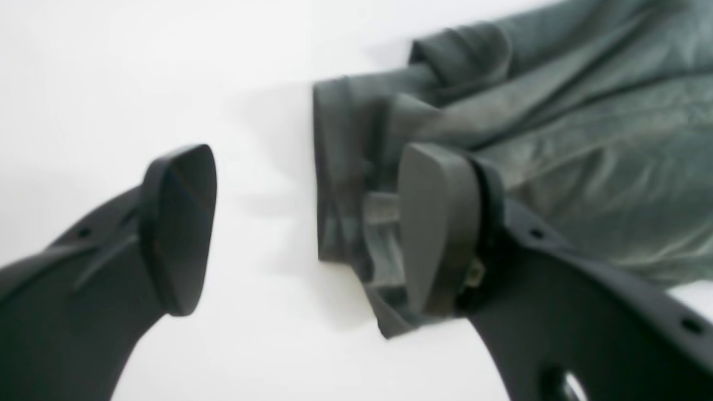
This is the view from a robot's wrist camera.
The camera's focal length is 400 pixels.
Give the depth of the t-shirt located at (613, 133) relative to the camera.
0.234 m.
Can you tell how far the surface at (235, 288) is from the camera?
0.234 m.
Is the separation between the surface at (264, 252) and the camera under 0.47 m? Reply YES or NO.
YES.
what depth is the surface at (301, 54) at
0.222 m.
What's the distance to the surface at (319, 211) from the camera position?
0.232 m.
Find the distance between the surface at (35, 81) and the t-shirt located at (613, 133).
0.332 m.
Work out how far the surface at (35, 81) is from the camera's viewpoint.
0.217 m.
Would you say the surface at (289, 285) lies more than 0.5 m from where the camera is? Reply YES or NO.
NO.
